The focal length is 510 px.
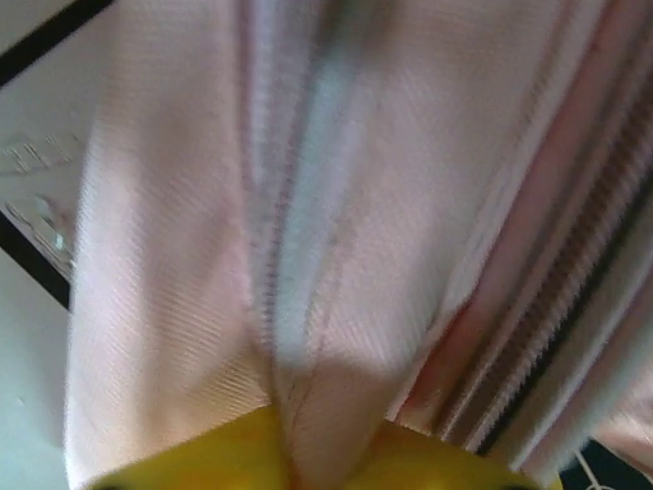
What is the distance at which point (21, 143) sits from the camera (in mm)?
74

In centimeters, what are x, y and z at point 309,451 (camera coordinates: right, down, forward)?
(-0.3, 3.2, 7.7)

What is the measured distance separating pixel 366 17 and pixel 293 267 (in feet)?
0.131

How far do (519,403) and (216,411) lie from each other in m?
0.063

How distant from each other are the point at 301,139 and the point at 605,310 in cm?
6.7

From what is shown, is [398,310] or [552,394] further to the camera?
[552,394]

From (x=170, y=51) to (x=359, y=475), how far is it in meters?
0.067

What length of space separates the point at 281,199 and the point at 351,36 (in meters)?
0.027

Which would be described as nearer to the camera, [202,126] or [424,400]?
[202,126]

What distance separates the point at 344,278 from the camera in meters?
0.082

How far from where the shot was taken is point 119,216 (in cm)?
8.2

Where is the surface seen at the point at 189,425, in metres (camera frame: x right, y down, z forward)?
(-0.026, 0.035, 0.095)

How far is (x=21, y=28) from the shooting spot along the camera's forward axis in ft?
0.222

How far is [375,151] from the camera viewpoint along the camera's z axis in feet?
0.260

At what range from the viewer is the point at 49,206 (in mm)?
83

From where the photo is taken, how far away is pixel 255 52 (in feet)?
0.249

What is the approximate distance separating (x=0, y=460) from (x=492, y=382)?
0.337 feet

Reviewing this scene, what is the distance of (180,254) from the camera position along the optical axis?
85 mm

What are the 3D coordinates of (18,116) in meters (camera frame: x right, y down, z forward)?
(-0.046, -0.019, 0.072)

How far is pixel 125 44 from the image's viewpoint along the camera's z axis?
0.074 m

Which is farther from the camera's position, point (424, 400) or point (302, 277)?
point (424, 400)
